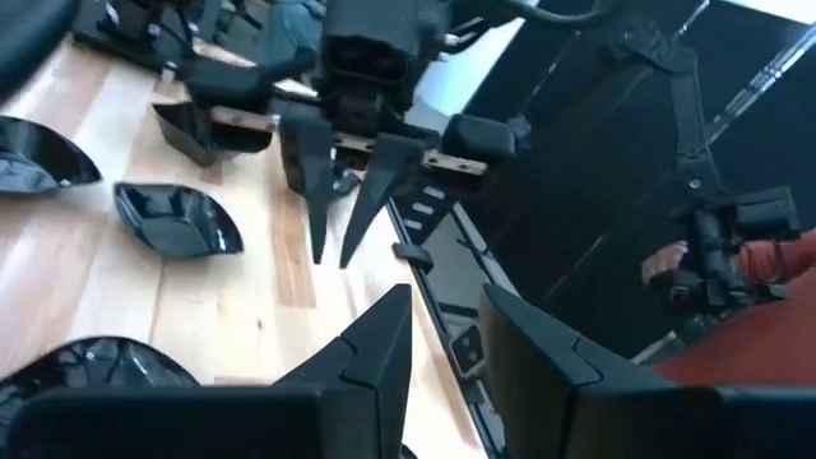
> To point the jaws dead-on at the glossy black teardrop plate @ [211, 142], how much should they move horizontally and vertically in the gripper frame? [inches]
left 5.5 inches, up 0.8 inches
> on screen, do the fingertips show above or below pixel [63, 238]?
below
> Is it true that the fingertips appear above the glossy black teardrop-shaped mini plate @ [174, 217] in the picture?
no
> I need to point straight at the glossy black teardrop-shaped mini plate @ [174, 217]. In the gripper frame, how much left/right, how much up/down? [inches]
left 8.3 inches, down 2.0 inches
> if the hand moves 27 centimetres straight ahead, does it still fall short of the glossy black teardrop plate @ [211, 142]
no
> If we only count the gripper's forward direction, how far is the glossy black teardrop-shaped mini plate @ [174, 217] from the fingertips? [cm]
23.4 centimetres
